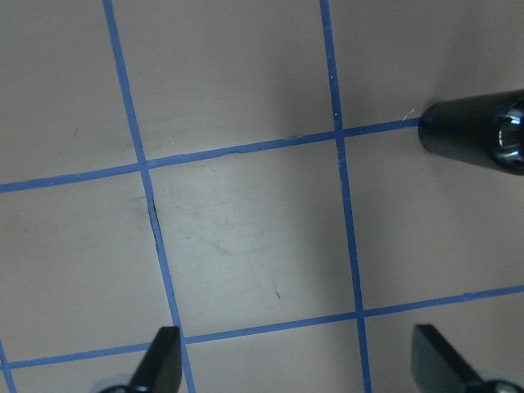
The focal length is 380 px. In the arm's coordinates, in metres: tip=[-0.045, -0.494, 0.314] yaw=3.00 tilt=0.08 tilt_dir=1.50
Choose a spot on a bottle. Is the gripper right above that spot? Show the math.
Bottle: at (476, 130)
Spot straight below the gripper: (273, 198)
Offset right in the image ≈ 0.175 m
Offset up in the image ≈ 0.083 m
Image right, in the arm's axes = (cos(yaw), sin(yaw)) = (cos(3.00), sin(3.00)) = (-0.990, 0.141)
Image up, in the arm's axes = (-sin(yaw), cos(yaw)) = (-0.141, -0.990)
Move = offset right × image right + offset up × image up = 0.175 × (-0.990, 0.141) + 0.083 × (-0.141, -0.990) = (-0.185, -0.057) m
Goal = tip + move = (-0.045, -0.494) + (-0.185, -0.057) = (-0.230, -0.551) m
Length of the move = √((-0.185)² + (-0.057)²) = 0.194 m
Lined up (within 0.02 m)? 0.194 ≥ 0.02, so no
